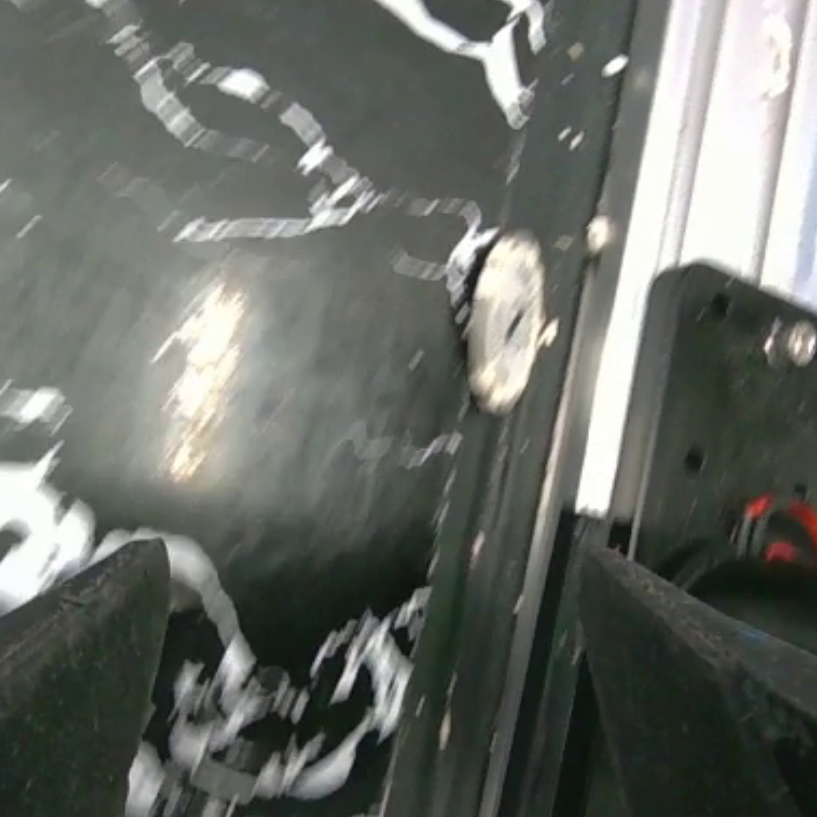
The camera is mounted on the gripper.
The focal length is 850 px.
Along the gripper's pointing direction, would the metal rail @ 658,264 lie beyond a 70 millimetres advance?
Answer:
yes
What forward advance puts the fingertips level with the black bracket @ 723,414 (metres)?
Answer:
0.063 metres
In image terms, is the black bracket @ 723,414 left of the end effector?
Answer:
no
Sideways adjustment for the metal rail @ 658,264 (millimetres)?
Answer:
72 millimetres to the right
